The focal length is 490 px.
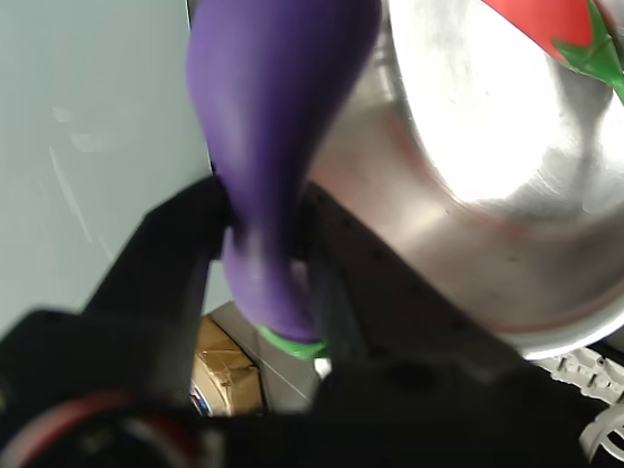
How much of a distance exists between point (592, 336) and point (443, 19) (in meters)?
0.181

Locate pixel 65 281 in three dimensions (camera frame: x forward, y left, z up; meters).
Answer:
(0.440, 0.251, -0.049)

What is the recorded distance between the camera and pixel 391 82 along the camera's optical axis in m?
0.271

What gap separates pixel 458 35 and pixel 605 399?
238 mm

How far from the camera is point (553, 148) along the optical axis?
0.723ft

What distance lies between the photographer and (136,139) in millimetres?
437

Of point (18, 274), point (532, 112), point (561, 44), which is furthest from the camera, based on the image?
point (18, 274)

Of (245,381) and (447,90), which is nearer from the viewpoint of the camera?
(447,90)

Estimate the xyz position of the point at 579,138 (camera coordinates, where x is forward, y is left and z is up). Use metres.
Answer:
(0.206, -0.134, 0.047)

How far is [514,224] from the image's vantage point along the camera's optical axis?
0.815 feet

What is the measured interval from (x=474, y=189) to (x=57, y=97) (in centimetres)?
35.6

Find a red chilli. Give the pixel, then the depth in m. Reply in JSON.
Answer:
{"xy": [522, 7], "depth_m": 0.170}

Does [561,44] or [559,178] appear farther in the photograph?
[559,178]

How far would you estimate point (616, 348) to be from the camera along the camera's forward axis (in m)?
0.238

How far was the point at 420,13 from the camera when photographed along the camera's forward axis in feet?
0.797

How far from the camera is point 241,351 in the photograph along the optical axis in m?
0.725

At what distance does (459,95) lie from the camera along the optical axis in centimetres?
24.9

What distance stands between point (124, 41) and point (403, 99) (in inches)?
10.92
